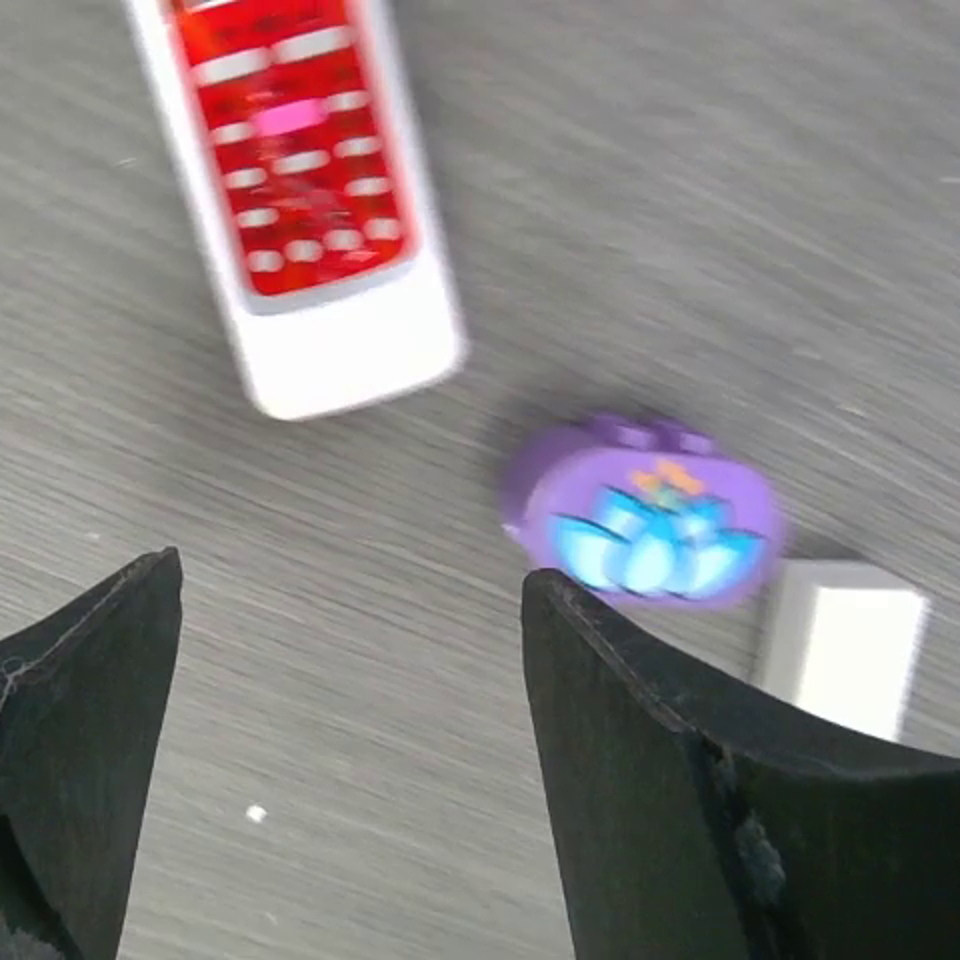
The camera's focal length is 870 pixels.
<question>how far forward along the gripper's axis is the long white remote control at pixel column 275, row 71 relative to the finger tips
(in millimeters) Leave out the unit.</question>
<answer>111</answer>
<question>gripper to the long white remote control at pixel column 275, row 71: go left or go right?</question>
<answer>left</answer>
